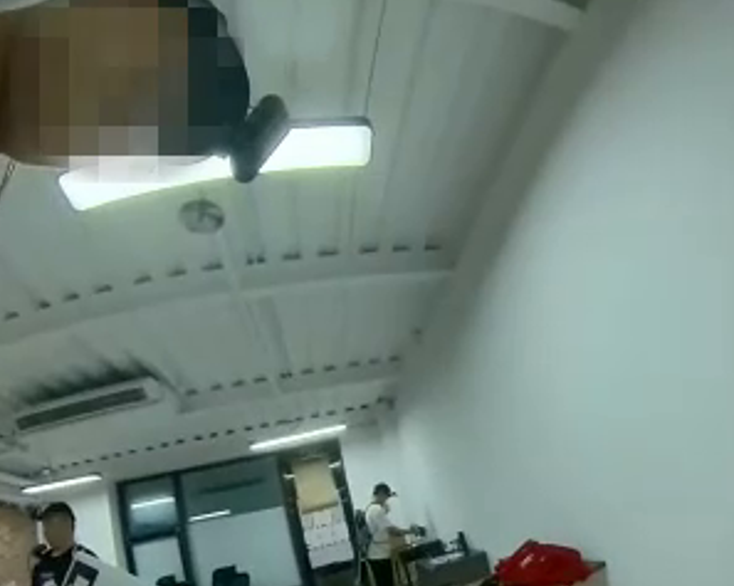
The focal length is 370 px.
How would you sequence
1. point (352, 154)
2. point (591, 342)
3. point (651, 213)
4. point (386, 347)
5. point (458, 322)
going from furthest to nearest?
point (386, 347) > point (458, 322) > point (352, 154) > point (591, 342) > point (651, 213)

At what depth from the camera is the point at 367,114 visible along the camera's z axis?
1.806 metres

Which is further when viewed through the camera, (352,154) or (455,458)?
(455,458)

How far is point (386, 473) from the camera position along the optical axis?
4191 millimetres

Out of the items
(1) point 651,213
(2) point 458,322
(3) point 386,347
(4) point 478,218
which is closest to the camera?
(1) point 651,213

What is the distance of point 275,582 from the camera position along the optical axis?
148.51 inches

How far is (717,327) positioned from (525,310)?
3.372 ft

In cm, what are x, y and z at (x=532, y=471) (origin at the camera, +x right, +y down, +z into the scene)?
(87.5, 92.1, 168.6)

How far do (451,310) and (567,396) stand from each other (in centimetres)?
133.8

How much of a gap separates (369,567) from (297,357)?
2.431m

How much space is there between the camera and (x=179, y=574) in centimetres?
382.2

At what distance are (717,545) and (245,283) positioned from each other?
8.812 ft

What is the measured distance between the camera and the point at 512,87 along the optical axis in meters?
1.724

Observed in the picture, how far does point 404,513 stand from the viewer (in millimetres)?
3910

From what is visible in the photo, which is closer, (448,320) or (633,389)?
(633,389)

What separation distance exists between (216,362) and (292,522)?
7.404 ft

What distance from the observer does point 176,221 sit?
2094mm

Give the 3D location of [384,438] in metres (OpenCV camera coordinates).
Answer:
(0.175, 1.788, 4.406)

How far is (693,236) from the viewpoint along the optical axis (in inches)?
34.47

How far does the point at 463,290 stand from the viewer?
2517 mm

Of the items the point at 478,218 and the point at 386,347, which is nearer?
the point at 478,218

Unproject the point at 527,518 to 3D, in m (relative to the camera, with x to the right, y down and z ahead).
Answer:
(0.898, 1.254, 1.711)

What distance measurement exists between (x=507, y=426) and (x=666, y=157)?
1579 millimetres
